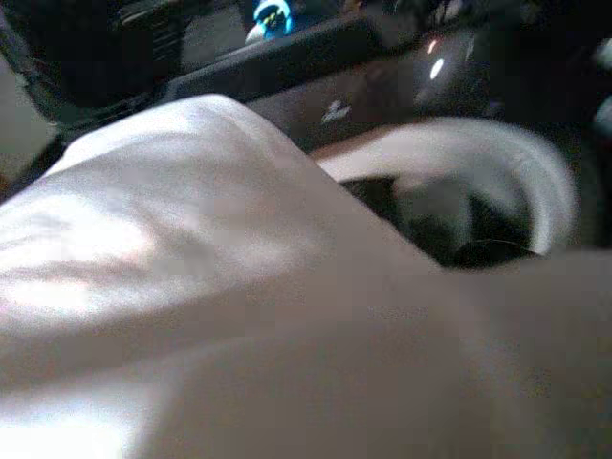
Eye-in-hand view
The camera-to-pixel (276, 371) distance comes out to 4.2 cm.
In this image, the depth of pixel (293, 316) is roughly 4.9 cm.
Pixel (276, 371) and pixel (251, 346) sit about 0.4 cm from each other.
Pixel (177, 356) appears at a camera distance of 4.3 cm.
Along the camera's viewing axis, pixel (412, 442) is 3.7 cm out.
